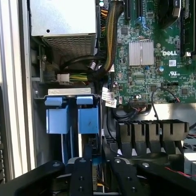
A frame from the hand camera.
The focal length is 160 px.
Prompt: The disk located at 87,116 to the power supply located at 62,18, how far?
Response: Roughly 99 mm in a straight line.

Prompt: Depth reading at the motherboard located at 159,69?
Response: Close to 308 mm.

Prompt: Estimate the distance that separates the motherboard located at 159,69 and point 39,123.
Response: I'd say 239 mm.

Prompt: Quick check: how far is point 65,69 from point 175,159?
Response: Straight line: 205 mm.

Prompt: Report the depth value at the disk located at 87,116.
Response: I'd say 167 mm.

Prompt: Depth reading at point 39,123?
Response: The camera is 167 mm from point 39,123.

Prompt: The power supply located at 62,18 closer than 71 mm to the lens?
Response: no

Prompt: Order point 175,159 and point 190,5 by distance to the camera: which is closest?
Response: Point 175,159, it seems.

